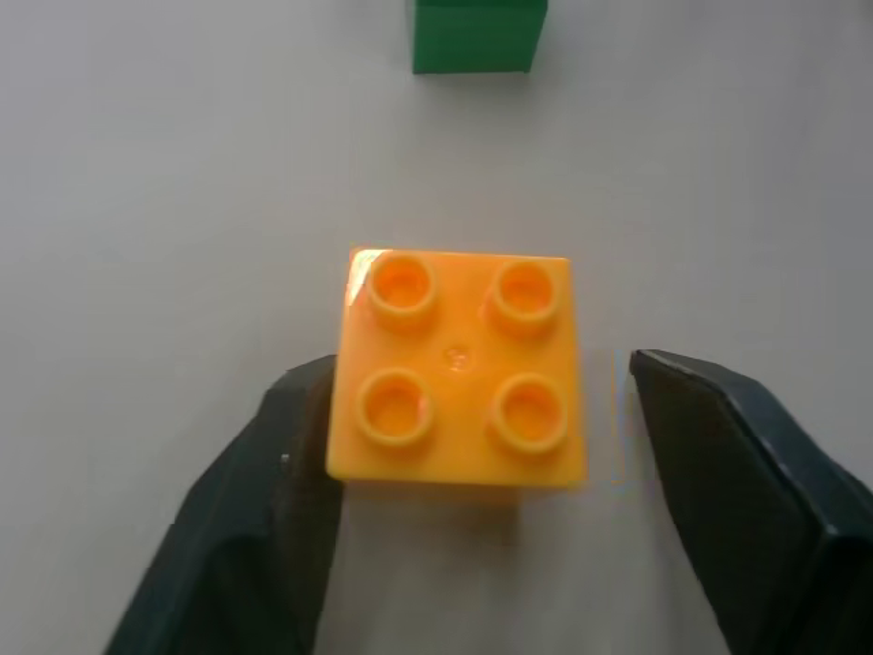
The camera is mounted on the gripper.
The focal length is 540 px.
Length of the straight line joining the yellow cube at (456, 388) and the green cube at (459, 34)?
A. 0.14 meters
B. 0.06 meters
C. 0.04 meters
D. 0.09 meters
D
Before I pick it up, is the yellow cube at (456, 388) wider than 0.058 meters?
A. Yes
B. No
B
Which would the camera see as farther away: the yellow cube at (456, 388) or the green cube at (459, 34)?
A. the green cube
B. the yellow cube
A
